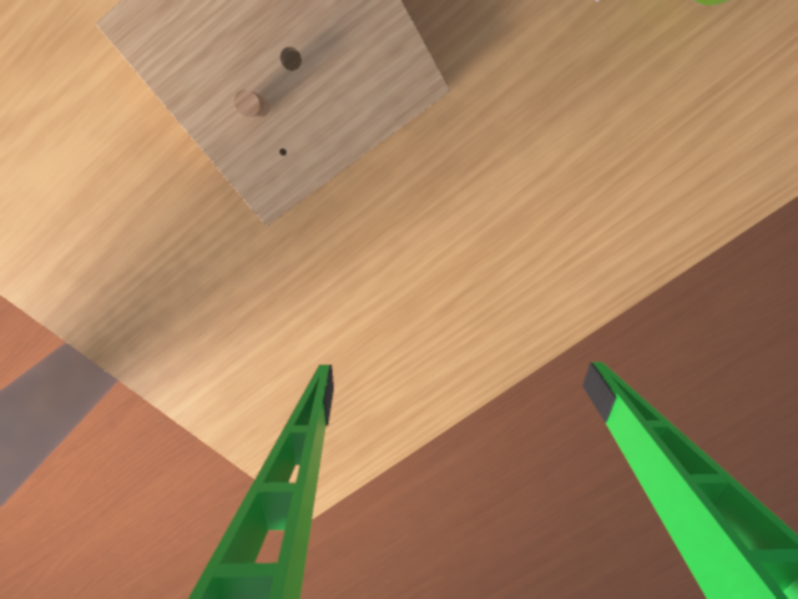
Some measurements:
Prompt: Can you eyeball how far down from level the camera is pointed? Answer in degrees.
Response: 66

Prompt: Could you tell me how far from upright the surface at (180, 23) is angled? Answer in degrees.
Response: 90

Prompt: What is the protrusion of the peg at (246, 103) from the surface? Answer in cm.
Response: 3.3

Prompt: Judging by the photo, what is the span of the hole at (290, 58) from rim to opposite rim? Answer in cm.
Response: 1.4

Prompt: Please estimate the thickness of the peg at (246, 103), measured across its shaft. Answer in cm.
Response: 1.4

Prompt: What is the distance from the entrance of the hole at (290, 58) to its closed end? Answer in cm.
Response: 1.6

